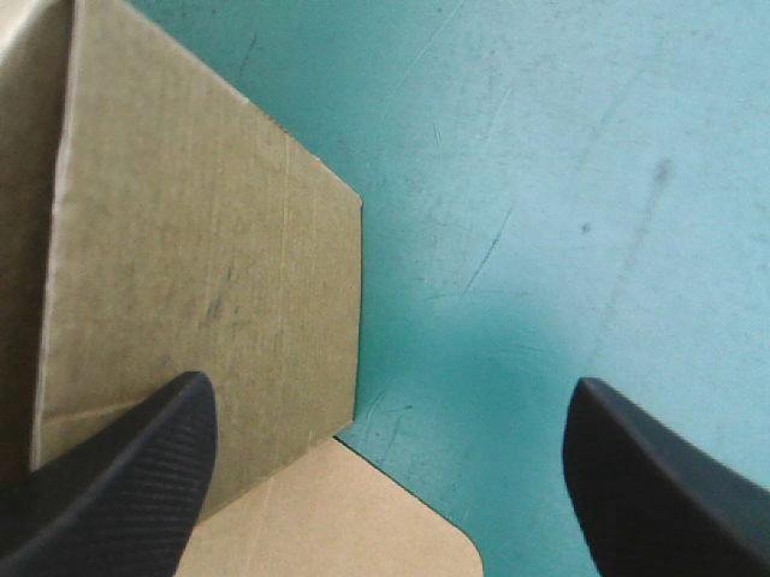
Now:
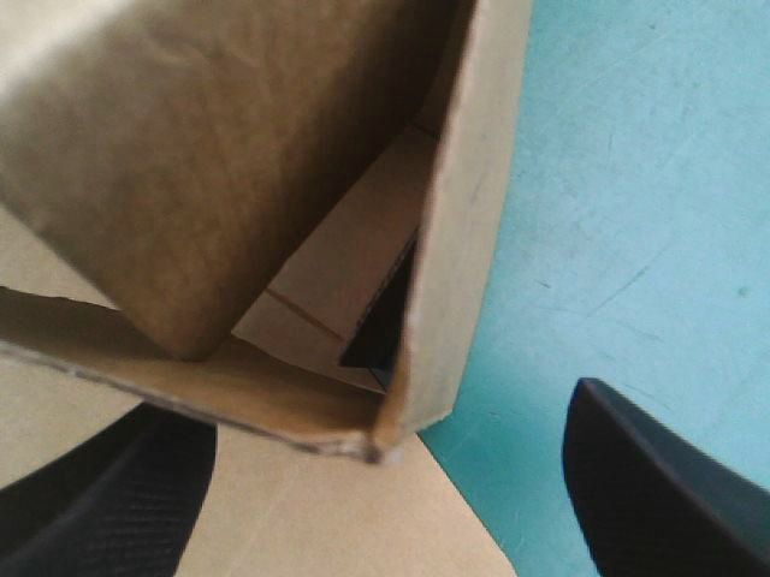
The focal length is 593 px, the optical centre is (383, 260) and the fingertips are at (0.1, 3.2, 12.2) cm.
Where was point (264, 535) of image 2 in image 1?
out of view
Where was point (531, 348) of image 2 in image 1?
[424, 338]
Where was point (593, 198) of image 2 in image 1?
[436, 188]
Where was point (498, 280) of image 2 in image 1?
[378, 289]
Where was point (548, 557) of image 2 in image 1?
[496, 516]
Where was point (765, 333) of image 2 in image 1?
[615, 257]
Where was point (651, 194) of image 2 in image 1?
[483, 166]
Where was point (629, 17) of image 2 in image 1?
[416, 7]
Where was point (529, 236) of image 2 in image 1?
[393, 239]
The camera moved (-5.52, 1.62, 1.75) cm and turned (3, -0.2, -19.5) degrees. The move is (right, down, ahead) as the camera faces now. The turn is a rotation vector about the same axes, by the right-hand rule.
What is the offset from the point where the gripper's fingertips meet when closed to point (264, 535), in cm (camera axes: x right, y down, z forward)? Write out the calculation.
In image 1: out of view, so can't triangulate
Depth by eye ≈ 23.7 cm
Right of the camera = (x − centre x) × depth / focal length = (264 − 383) × 23.7 / 593 = -4.8 cm
Down from the camera = (y − centre y) × depth / focal length = (535 − 260) × 23.7 / 593 = 11.0 cm
From the fingertips = (right, down, depth) − fingertips = (-4.8, 11.0, 23.7) − (0.1, 3.2, 12.2) = (-4.9, 7.8, 11.5) cm
Between the fingers? no
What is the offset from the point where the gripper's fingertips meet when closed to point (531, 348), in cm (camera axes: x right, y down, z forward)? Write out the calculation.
In image 1: (424, 338)
Lens distortion: small
Without the rotation = (424, 338) rotated by (-3, 0.2, 19.5) degrees = (392, 379)
Shift in x = 392 − 531 = -139 px
Pixels from centre = 392 − 383 = 9 px
Depth = (focal length × move right − pixels from centre × move ahead) / shift = (593 × (-5.52) − 9 × 1.75) / (-139) = (-3273.36 − 15.75) / (-139) = -3289.11 / (-139) = 23.7 cm
Right of the camera = (x − centre x) × depth / focal length = (531 − 383) × 23.7 / 593 = 5.9 cm
Down from the camera = (y − centre y) × depth / focal length = (348 − 260) × 23.7 / 593 = 3.5 cm
From the fingertips = (right, down, depth) − fingertips = (5.9, 3.5, 23.7) − (0.1, 3.2, 12.2) = (5.8, 0.3, 11.5) cm
Between the fingers? no
